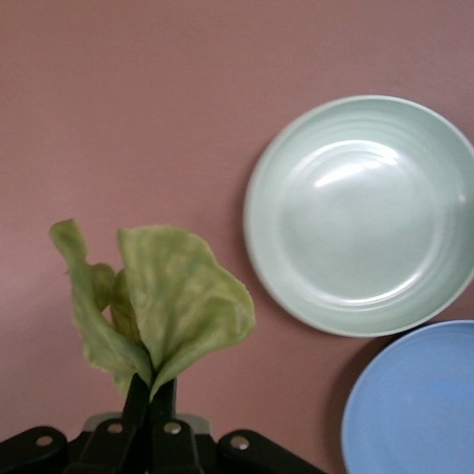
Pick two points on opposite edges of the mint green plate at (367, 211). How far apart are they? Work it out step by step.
Real size ≈ 19.7 cm
Edge pixels: (368, 96), (368, 336)
Apparent size = 336 - 96 = 240 px
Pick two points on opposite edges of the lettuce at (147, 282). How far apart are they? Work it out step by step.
Real size ≈ 6.1 cm
Edge pixels: (77, 326), (207, 245)
Apparent size = √((207 - 77)² + (326 - 245)²) = 153 px
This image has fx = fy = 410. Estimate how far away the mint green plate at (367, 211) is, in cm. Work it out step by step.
Depth = focal length · real size / apparent size = 410 · 19.7 / 240 = 33.7 cm
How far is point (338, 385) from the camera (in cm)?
35.7
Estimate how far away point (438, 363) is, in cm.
34.8
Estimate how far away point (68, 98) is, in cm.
35.6
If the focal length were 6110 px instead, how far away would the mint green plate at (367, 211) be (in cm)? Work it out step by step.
Depth = focal length · real size / apparent size = 6110 · 19.7 / 240 = 501.5 cm
